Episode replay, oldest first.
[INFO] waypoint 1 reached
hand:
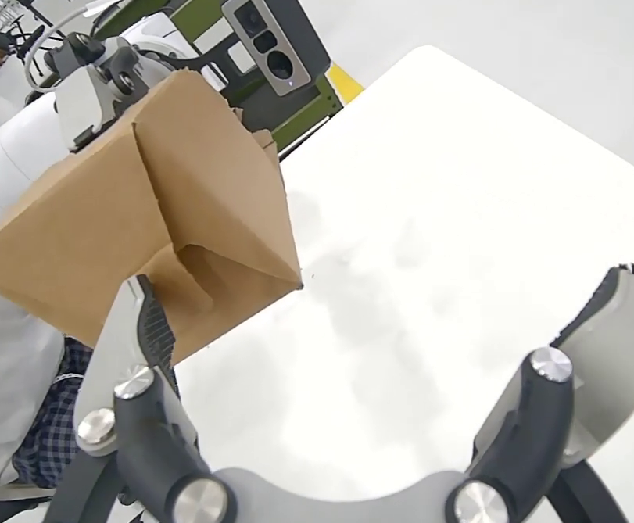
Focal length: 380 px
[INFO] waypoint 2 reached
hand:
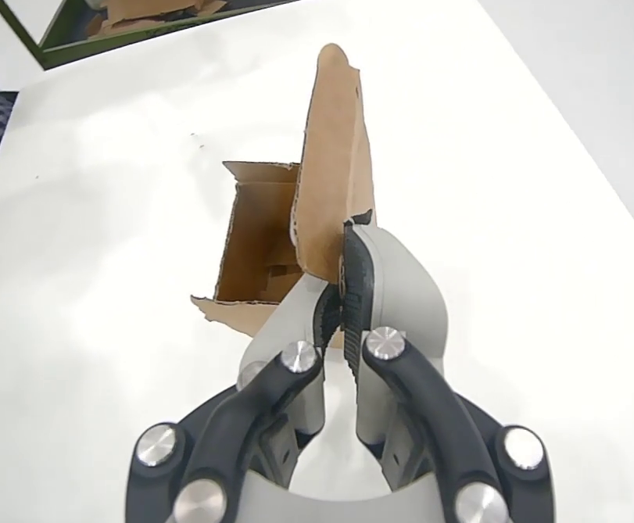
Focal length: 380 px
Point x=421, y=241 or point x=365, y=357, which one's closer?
Point x=365, y=357.

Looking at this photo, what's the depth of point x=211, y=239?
32.6 cm.

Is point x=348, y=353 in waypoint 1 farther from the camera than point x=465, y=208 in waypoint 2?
Yes.

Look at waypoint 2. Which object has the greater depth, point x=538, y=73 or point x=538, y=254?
Point x=538, y=73.

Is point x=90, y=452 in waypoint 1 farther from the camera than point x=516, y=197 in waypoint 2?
No.

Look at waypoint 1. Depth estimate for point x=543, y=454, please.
6.0 cm.

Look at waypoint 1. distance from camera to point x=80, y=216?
12.8 cm.

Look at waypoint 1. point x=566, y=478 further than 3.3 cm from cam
Yes.

